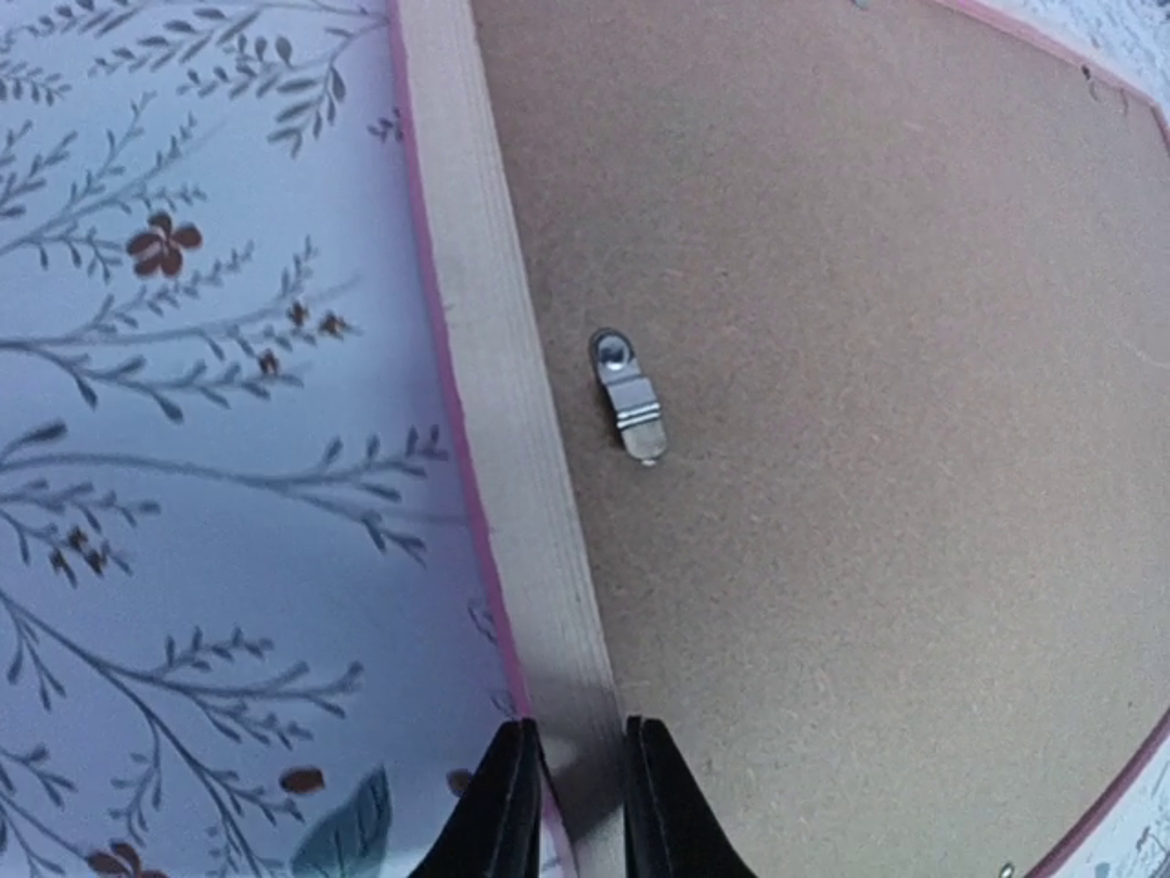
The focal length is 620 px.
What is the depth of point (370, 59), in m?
0.111
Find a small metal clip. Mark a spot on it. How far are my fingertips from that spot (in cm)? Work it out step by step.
Where the fingertips would meet: pixel (581, 746), depth ≈ 9.4 cm
Small metal clip: pixel (635, 403), depth ≈ 11.1 cm
Ahead = object depth - fingertip depth = 11.1 - 9.4 = 1.7 cm
Right of the fingertips ≈ 1.0 cm
Down from the fingertips ≈ -5.7 cm
Straight-line distance = √(ahead² + right² + down²) = √(1.7² + 1.0² + (-5.7)²) = 6.0 cm
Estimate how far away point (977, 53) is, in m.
0.157
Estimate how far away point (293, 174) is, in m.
0.105
